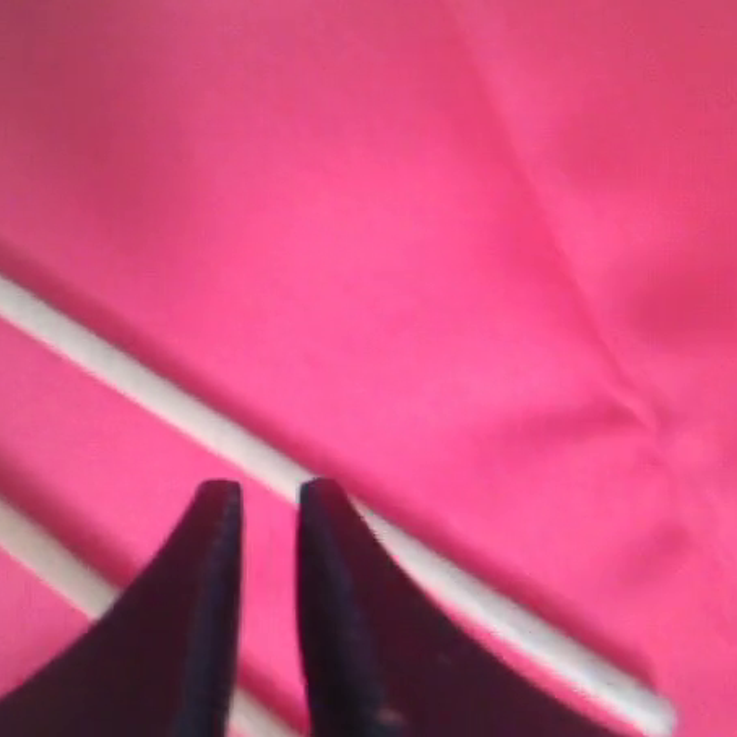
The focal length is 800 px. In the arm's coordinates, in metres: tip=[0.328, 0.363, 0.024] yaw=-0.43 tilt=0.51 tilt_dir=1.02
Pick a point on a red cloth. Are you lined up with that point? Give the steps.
Red cloth: pixel (481, 202)
Where the gripper would land: (255, 513)
Gap right in the picture ≈ 0.051 m
Gap up in the picture ≈ 0.069 m
Picture right, in the arm's axes = (cos(yaw), sin(yaw)) = (cos(-0.43), sin(-0.43)) = (0.909, -0.417)
Picture up, in the arm's axes = (-sin(yaw), cos(yaw)) = (0.417, 0.909)
Move = gap right * picture right + gap up * picture up = 0.051 * (0.909, -0.417) + 0.069 * (0.417, 0.909) = (0.075, 0.041) m
Target = tip + move = (0.328, 0.363) + (0.075, 0.041) = (0.403, 0.404) m
Length of the move = sqrt(0.075^2 + 0.041^2) = 0.085 m
Lined up (within 0.02 m)? 0.085 >= 0.02, so no
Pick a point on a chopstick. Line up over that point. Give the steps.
Chopstick: pixel (73, 338)
Where the gripper would land: (255, 513)
Gap right in the picture ≈ -0.038 m
Gap up in the picture ≈ 0.034 m
Picture right, in the arm's axes = (cos(yaw), sin(yaw)) = (cos(-0.43), sin(-0.43)) = (0.909, -0.417)
Picture up, in the arm's axes = (-sin(yaw), cos(yaw)) = (0.417, 0.909)
Move = gap right * picture right + gap up * picture up = -0.038 * (0.909, -0.417) + 0.034 * (0.417, 0.909) = (-0.020, 0.047) m
Target = tip + move = (0.328, 0.363) + (-0.020, 0.047) = (0.308, 0.410) m
Length of the move = sqrt((-0.020)^2 + 0.047^2) = 0.051 m
Already lined up (within 0.02 m)? 0.051 >= 0.02, so no
